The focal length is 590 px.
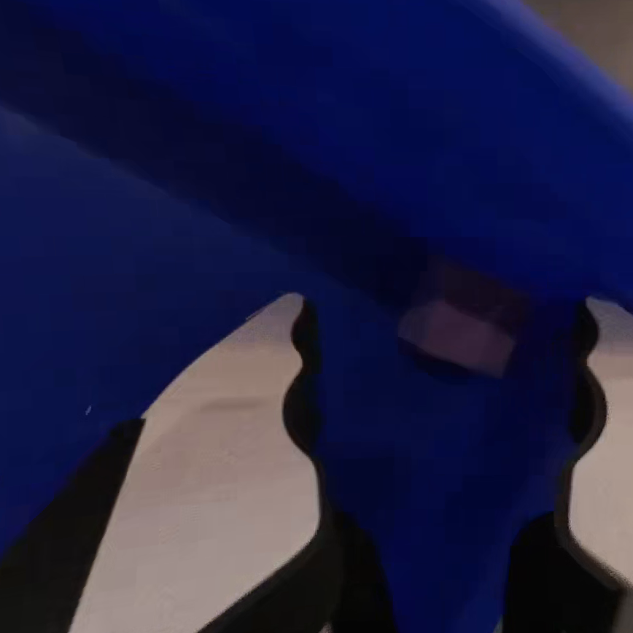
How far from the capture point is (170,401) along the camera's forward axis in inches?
3.98

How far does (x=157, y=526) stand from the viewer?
0.258 ft

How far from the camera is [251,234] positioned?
16.5cm

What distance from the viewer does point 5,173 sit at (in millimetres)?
157

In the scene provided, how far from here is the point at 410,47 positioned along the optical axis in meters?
0.080

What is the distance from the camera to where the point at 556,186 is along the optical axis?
0.093 meters

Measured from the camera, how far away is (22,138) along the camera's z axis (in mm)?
156

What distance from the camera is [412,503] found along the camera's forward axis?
0.180 metres

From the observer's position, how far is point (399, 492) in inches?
7.10
